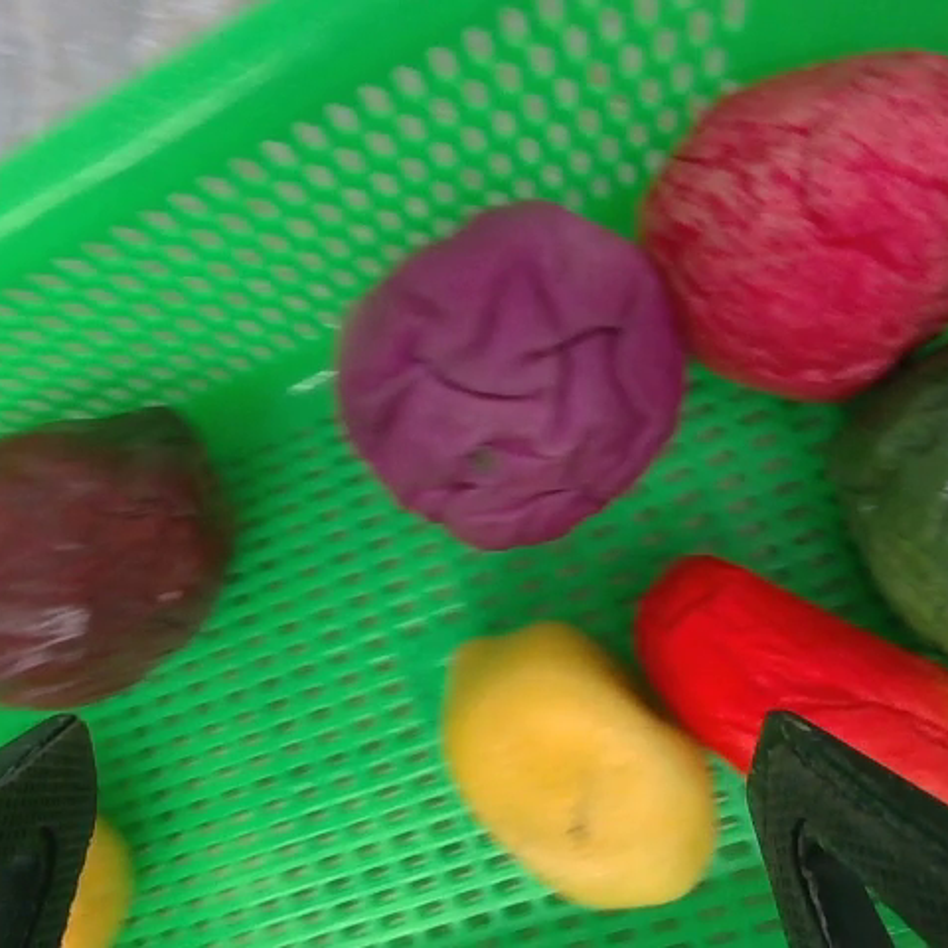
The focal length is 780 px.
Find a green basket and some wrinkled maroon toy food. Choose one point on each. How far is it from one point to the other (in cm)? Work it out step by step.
Green basket: at (174, 251), depth ≈ 17.3 cm
Wrinkled maroon toy food: at (78, 538), depth ≈ 17.5 cm
Difference in the image plane ≈ 6.8 cm
Depth difference = 17.5 - 17.3 = 0.2 cm
Straight-line distance = sqrt(difference in the image plane^2 + depth difference^2) = sqrt(6.8^2 + 0.2^2) = 6.8 cm
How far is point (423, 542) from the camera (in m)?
0.219
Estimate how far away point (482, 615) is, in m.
0.213
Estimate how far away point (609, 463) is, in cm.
15.6
